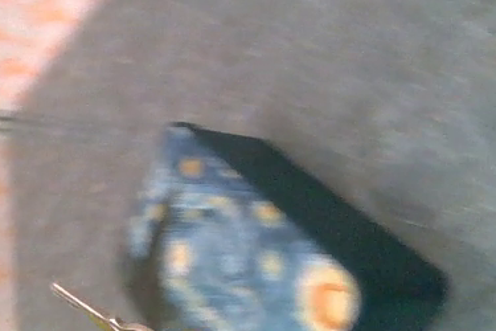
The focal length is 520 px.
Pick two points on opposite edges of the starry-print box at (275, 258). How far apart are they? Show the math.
Real size ≈ 18.9 cm
Edge pixels: (136, 206), (432, 317)
Size in the image = √((432 - 136)² + (317 - 206)²) = 316 px
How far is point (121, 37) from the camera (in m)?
0.559
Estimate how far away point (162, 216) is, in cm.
33.2
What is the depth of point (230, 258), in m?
0.274
